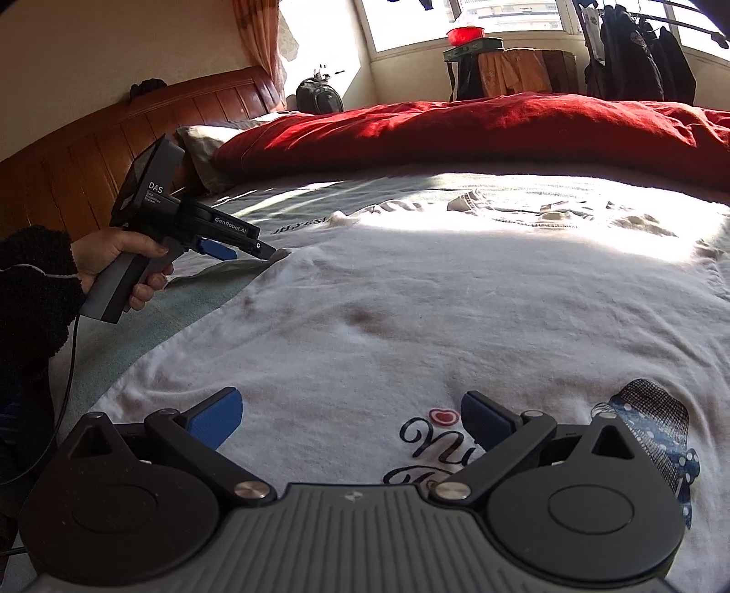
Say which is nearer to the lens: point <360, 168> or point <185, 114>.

point <360, 168>

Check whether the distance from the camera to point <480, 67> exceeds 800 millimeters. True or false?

true

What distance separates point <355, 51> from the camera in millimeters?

2055

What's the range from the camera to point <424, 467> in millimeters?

136

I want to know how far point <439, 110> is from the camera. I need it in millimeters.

662

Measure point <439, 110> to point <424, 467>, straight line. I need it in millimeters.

768

